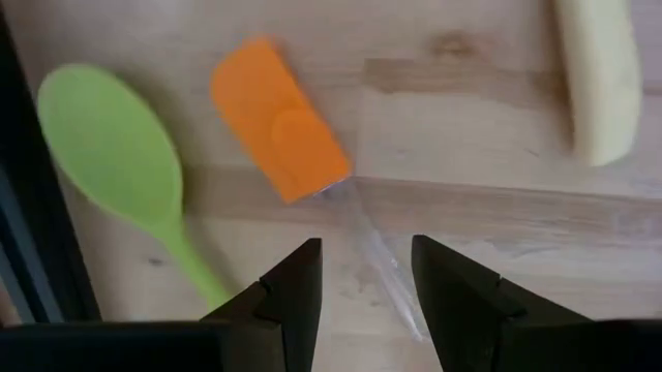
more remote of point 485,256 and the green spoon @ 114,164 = Point 485,256
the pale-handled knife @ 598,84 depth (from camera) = 11 cm
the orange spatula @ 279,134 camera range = 13 cm
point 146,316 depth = 19 cm
